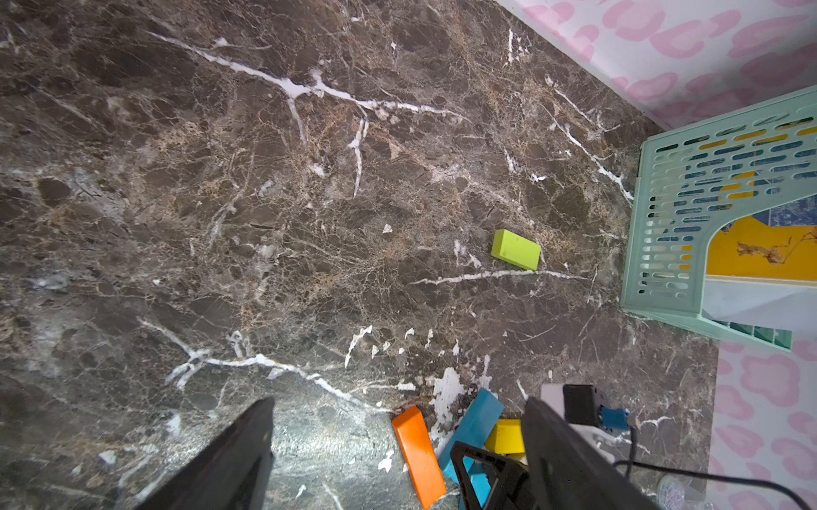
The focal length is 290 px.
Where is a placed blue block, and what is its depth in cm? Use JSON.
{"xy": [483, 413], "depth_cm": 31.7}
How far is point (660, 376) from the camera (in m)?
0.483
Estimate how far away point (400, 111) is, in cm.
29.3
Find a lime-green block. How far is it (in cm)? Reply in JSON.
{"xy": [515, 250], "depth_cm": 33.2}
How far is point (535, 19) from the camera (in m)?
0.371
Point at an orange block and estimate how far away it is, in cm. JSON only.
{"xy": [409, 426], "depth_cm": 28.1}
